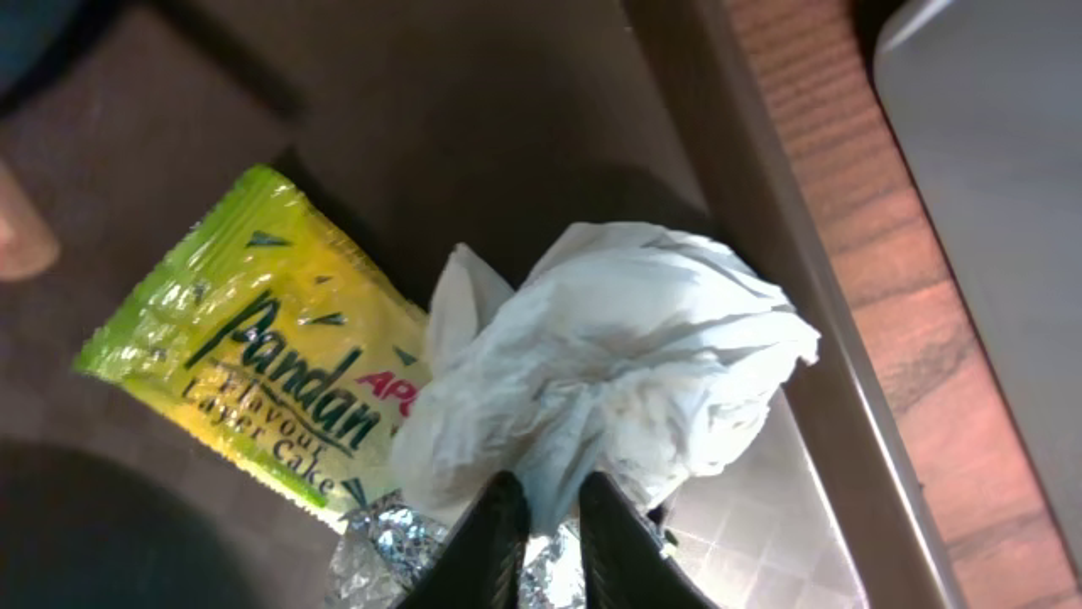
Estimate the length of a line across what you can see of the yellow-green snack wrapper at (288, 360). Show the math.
Actual size ≈ 5.3 cm
Edge pixels: (212, 447), (374, 265)
Apparent size = √((374 − 212)² + (447 − 265)²) = 244 px
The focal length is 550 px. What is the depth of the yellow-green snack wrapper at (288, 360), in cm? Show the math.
Distance = focal length × actual size ÷ apparent size = 550 × 5.3 ÷ 244 = 11.9 cm
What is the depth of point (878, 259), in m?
0.13
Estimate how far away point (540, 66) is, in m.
0.12
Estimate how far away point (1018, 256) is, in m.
0.11
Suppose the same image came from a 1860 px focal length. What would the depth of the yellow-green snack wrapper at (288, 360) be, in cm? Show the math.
Distance = focal length × actual size ÷ apparent size = 1860 × 5.3 ÷ 244 = 40.4 cm
